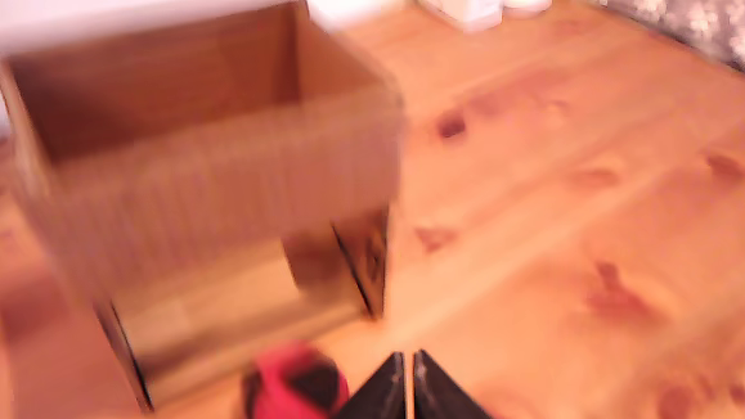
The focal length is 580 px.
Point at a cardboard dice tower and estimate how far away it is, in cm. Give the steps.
Pixel: (165, 162)
Endpoints: (34, 228), (398, 158)
Size in pixels = √((398 − 34)² + (228 − 158)²) = 371 px
Actual size ≈ 15.3 cm
Depth = focal length × actual size ÷ size in pixels = 580 × 15.3 ÷ 371 = 23.9 cm
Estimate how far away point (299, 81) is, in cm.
34.3
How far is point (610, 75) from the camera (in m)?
0.596
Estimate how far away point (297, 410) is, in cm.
29.3
